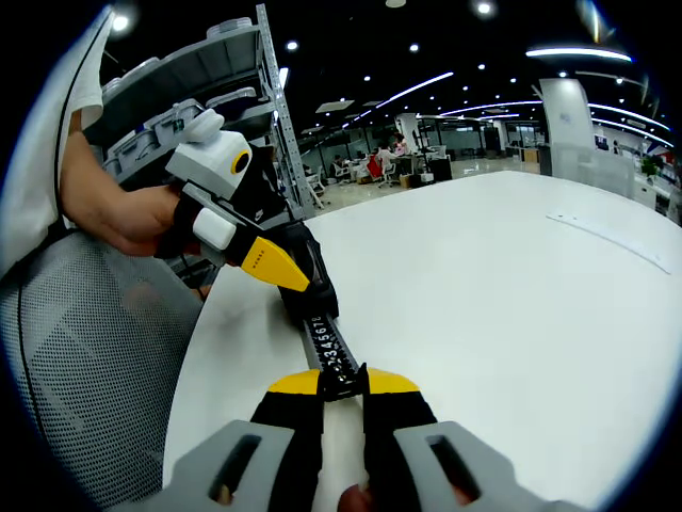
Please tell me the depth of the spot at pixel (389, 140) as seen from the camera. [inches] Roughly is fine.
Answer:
About 210 inches from the camera.
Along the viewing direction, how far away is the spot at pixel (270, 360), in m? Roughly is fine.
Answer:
About 0.17 meters from the camera.
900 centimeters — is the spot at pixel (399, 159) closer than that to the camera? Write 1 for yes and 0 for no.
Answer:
1
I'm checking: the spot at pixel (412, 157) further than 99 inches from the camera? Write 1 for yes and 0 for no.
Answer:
1
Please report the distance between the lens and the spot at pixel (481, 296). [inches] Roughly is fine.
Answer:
The depth is 7 inches.
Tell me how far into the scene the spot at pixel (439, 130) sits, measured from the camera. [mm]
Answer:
The depth is 4863 millimeters.
